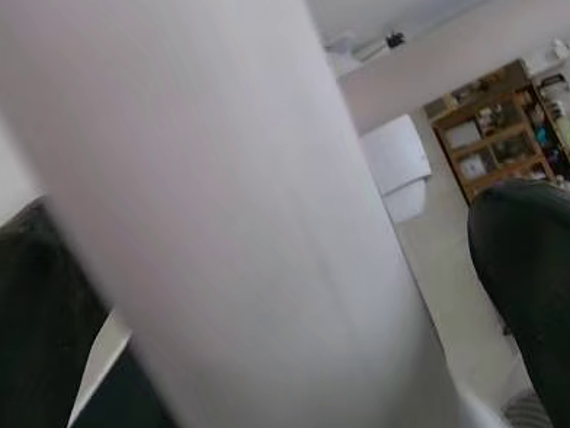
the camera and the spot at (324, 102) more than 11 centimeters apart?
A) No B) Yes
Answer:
A)
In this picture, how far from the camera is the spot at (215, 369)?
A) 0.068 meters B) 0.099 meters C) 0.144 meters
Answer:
A)
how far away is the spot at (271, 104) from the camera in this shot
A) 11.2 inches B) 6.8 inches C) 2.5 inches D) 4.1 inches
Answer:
C)
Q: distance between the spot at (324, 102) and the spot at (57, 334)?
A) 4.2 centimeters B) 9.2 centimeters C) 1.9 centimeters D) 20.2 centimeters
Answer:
A)
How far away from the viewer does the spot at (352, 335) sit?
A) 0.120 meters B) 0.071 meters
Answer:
B)
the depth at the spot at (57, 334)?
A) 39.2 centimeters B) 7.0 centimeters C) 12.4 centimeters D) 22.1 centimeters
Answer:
B)
